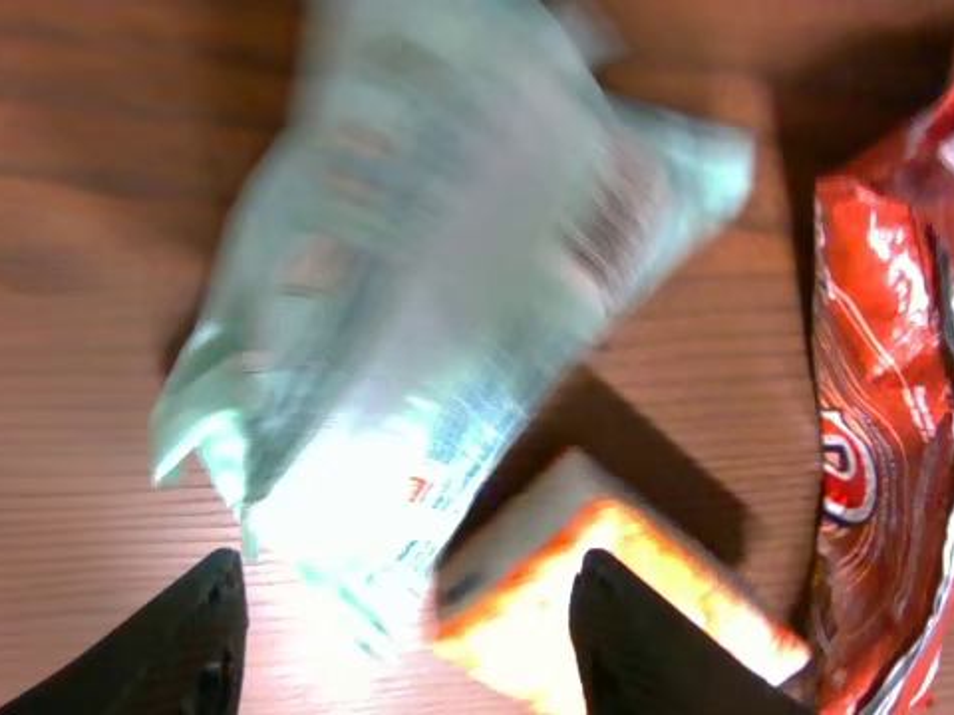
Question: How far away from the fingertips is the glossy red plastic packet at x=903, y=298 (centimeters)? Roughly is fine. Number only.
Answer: 11

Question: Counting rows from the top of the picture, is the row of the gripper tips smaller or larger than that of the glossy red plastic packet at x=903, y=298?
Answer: larger

